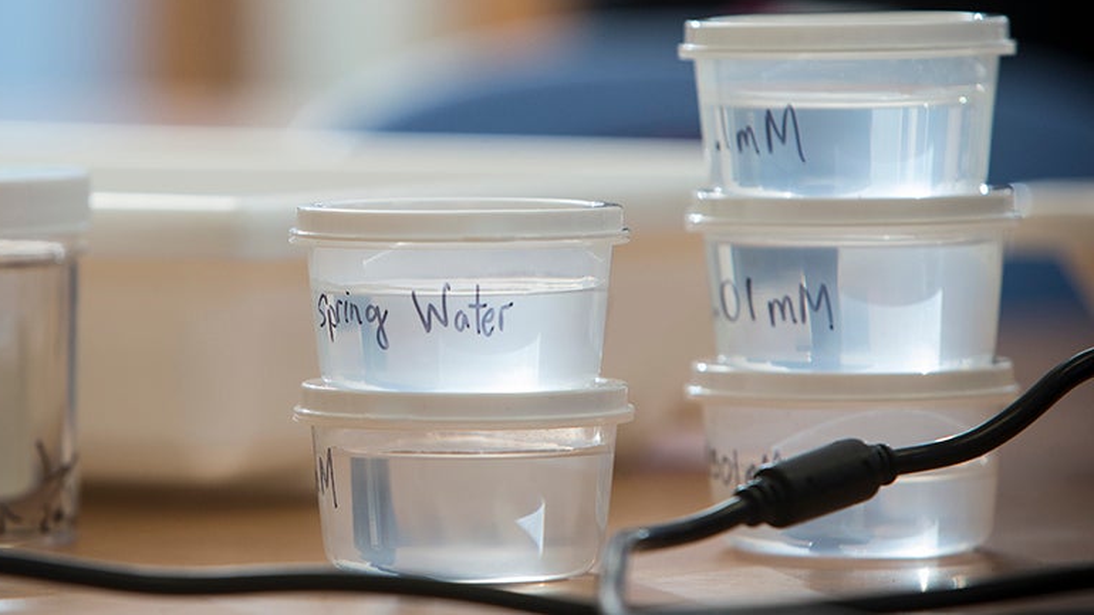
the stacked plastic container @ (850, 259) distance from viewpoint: 25.3 inches
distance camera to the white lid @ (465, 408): 23.3 inches
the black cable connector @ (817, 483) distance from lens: 23.5 inches
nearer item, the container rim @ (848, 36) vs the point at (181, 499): the container rim @ (848, 36)
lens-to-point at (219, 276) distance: 28.6 inches
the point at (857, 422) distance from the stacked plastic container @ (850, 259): 1.7 inches
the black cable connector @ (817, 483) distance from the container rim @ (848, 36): 4.6 inches
